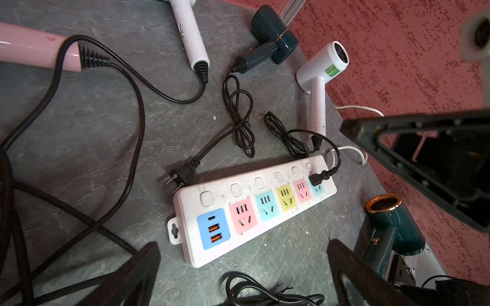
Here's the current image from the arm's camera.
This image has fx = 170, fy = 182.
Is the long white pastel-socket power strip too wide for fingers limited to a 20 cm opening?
no
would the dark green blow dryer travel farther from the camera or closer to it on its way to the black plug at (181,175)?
closer
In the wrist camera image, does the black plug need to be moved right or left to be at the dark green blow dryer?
right
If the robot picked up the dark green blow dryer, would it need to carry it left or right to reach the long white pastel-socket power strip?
left
